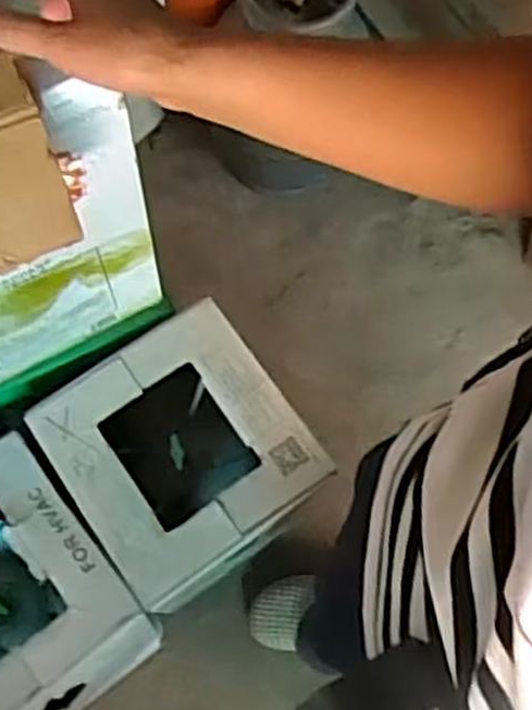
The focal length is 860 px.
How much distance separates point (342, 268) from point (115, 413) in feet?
2.225

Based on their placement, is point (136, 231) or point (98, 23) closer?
point (98, 23)

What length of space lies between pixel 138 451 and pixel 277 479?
0.164 metres

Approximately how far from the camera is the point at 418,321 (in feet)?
4.772

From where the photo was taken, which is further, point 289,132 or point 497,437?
point 289,132

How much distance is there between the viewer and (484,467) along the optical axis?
15.41 inches

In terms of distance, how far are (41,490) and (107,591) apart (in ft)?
0.417

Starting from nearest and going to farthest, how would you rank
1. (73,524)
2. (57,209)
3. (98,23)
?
(98,23)
(57,209)
(73,524)

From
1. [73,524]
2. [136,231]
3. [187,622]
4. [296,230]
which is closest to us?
[136,231]

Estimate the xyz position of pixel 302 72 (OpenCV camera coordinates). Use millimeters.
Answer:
(18, -143, 435)

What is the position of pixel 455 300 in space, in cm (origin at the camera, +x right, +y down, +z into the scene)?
(31.5, -9.3, 146.6)

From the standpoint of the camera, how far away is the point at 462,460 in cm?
40.4

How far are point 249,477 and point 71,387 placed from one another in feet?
0.703

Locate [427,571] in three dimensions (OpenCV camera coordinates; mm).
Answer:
(71, 96, 391)

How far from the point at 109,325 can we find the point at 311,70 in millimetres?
553

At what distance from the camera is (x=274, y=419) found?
0.931 metres

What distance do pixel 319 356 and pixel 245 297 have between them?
0.156 meters

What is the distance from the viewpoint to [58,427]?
90.7cm

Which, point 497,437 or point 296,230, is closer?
point 497,437

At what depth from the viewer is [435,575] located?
38.5 cm

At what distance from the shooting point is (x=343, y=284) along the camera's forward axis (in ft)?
4.877

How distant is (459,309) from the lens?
4.782ft

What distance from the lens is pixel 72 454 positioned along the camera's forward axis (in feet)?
2.973
